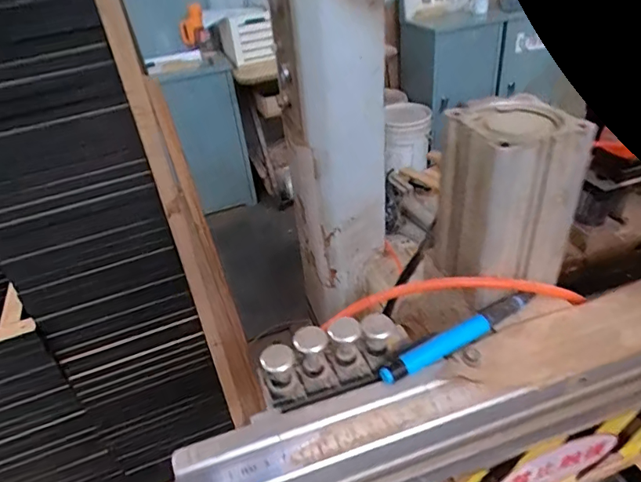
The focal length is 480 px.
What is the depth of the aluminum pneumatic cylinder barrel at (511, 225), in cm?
31.8
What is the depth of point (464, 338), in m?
0.302
